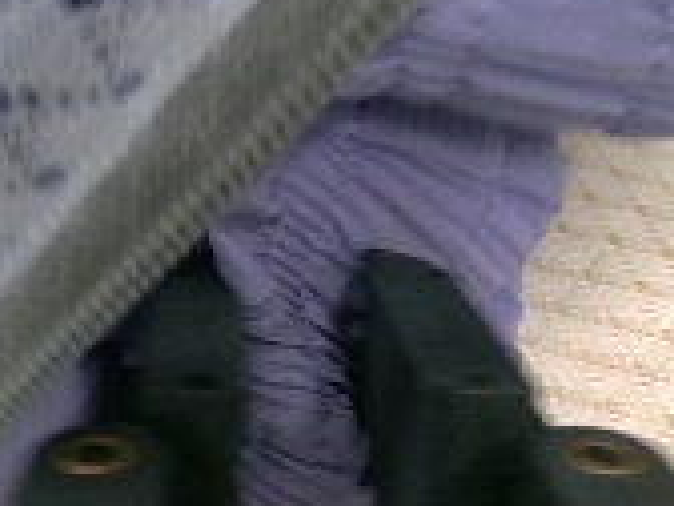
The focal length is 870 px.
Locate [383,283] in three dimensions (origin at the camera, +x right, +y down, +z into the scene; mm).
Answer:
(5, 4, 100)

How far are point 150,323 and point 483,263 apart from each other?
0.049 meters

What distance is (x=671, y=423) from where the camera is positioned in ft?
0.480

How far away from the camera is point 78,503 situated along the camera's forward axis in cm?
6.6

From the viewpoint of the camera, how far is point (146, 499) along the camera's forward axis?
6.7 cm

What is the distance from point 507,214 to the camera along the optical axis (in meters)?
0.122

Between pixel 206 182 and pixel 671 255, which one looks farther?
pixel 671 255

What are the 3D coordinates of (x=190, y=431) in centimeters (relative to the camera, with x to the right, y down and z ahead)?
(-1.4, 1.6, 7.8)

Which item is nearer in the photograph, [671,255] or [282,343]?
[282,343]

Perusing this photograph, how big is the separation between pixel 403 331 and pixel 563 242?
7.4cm

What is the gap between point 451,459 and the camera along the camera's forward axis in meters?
0.079

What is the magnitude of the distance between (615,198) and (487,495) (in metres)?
0.092

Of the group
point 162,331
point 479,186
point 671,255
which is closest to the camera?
point 162,331

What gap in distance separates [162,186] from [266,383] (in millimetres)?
26

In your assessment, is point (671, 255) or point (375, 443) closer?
point (375, 443)

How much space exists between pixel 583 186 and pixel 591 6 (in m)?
0.061

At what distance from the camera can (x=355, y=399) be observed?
10.3 centimetres

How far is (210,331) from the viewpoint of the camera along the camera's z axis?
90 millimetres

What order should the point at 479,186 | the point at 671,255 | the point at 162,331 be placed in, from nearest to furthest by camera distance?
the point at 162,331 < the point at 479,186 < the point at 671,255

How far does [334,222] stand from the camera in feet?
0.352

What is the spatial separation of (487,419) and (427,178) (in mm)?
42

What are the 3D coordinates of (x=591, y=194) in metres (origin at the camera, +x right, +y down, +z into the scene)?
(0.044, -0.010, 0.160)

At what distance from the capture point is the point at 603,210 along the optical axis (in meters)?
0.159
